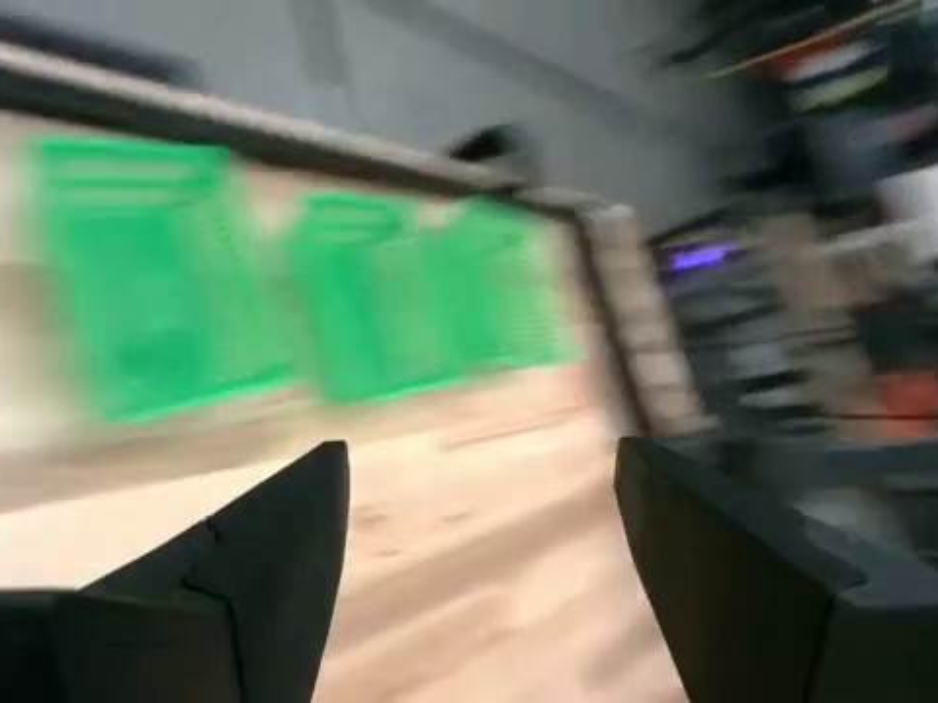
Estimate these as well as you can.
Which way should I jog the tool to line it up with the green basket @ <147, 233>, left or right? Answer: left
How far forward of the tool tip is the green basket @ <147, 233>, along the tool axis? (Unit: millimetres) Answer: 309 millimetres
